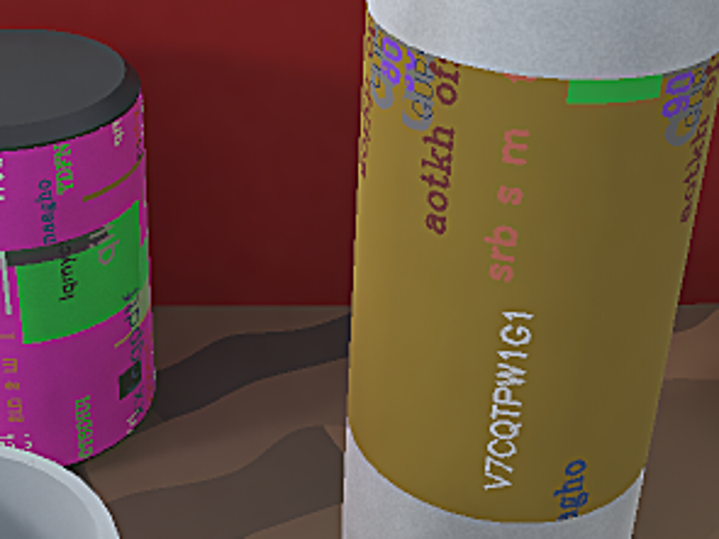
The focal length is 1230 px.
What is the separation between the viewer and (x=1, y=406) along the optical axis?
0.332 m

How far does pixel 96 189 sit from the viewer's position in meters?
0.312

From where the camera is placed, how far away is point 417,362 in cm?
27.4

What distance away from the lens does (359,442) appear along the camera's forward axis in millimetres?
306

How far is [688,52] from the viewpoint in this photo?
235mm

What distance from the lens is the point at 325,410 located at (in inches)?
15.06
